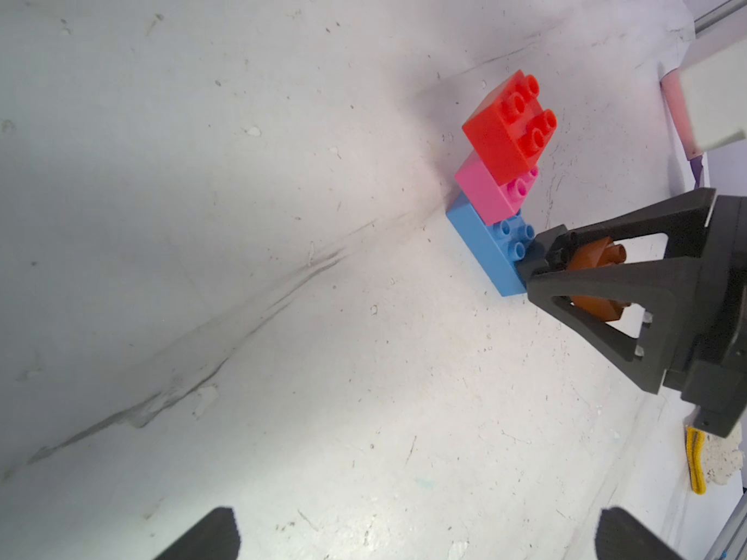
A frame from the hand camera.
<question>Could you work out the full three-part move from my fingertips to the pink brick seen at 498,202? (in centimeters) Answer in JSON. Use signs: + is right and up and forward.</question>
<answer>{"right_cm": 3.7, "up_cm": 5.5, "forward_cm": 12.4}</answer>
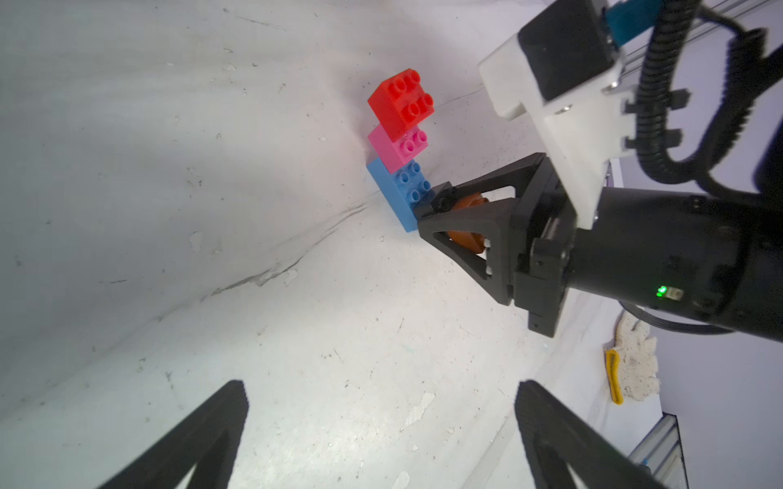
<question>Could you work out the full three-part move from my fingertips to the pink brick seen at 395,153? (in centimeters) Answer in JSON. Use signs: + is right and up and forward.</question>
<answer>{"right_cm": 0.8, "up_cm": 5.0, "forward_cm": 14.6}</answer>
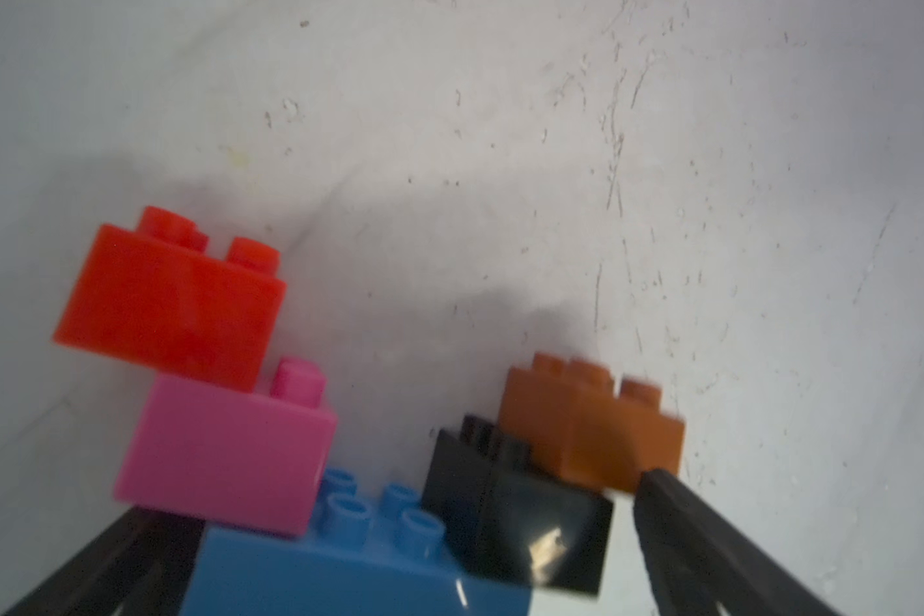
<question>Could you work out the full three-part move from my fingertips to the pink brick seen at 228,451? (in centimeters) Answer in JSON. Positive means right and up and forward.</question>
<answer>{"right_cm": -3.6, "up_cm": 2.1, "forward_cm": -0.7}</answer>
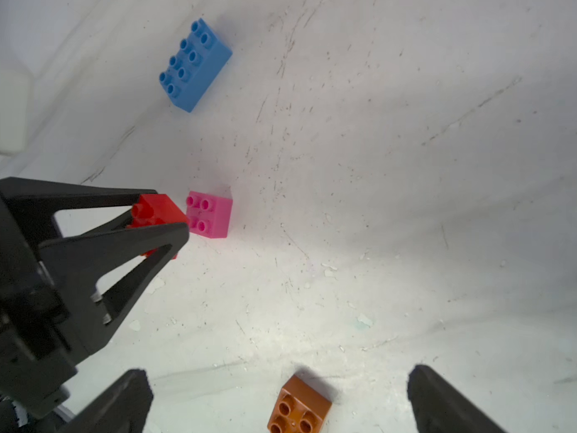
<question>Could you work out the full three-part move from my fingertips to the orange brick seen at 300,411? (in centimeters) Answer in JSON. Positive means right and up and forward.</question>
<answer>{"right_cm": 1.6, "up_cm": -9.8, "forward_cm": 5.1}</answer>
